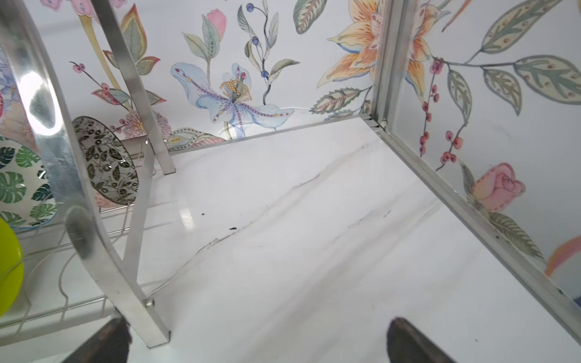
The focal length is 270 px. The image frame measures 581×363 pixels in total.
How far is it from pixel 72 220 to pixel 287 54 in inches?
16.95

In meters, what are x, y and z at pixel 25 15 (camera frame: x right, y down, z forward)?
(-0.146, -0.086, 0.127)

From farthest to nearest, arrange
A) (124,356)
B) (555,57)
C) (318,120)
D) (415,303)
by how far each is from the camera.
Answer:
(318,120) → (555,57) → (415,303) → (124,356)

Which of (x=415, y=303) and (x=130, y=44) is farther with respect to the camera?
(x=130, y=44)

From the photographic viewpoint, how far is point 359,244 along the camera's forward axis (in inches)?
12.47

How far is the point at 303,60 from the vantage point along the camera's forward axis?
19.61 inches

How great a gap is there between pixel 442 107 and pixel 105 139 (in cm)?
50.1

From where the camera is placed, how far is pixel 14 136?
1.408 ft

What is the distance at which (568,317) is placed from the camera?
0.30 m

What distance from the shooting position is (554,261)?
329mm

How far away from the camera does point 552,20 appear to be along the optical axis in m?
0.29

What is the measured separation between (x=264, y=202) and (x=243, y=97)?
0.770 feet

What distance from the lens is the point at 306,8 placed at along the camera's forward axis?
1.473 ft

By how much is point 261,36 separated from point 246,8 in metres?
0.05

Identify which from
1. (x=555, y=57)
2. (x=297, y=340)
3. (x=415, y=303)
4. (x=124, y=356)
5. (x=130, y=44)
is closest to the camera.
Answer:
(x=124, y=356)

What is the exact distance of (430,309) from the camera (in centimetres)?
26.3

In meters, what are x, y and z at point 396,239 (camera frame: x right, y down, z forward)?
(0.116, 0.061, 0.320)

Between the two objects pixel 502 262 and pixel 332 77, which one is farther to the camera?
pixel 332 77

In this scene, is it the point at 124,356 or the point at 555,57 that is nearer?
the point at 124,356

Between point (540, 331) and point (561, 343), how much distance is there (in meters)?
0.01

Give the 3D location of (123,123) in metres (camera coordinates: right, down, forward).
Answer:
(-0.323, -0.105, 0.473)

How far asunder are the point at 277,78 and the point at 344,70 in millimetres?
128

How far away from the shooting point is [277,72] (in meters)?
0.50
